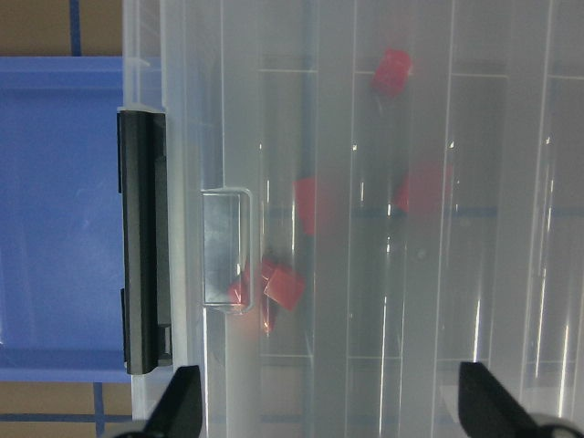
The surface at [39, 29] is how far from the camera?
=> 42.8 cm
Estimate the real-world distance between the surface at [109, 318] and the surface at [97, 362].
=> 5.0 cm
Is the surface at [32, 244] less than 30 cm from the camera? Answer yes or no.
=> No
